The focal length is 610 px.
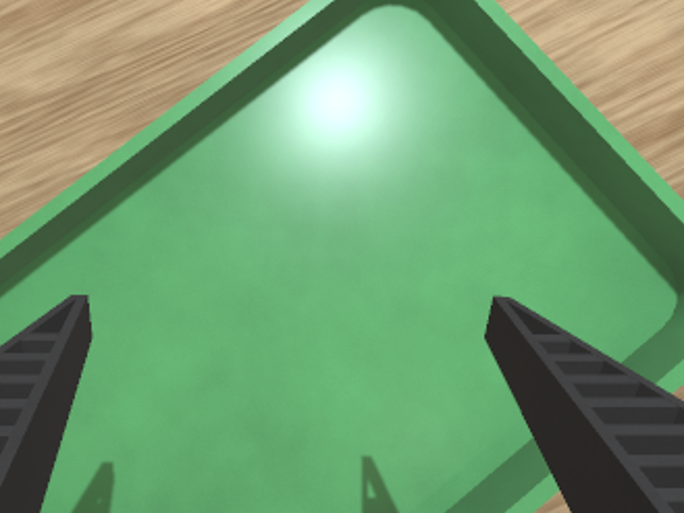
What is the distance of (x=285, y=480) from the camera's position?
293mm

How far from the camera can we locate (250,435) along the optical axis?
292 mm

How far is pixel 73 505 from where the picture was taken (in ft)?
0.927

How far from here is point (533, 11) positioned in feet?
1.046

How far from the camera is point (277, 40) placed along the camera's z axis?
10.51 inches

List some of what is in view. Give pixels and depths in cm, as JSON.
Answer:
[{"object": "tray", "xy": [329, 306], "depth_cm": 29.9}]

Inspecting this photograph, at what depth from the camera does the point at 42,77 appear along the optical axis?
11.45 inches

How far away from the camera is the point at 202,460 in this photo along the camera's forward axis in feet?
0.950
